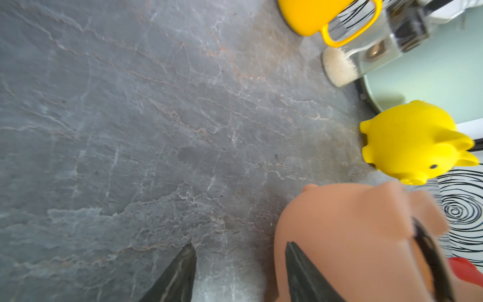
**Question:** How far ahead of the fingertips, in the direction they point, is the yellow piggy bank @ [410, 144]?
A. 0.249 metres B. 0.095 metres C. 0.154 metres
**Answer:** C.

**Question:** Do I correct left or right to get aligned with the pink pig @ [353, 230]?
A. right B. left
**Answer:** A.

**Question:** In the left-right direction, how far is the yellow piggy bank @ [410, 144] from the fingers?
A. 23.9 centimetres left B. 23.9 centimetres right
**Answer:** B.

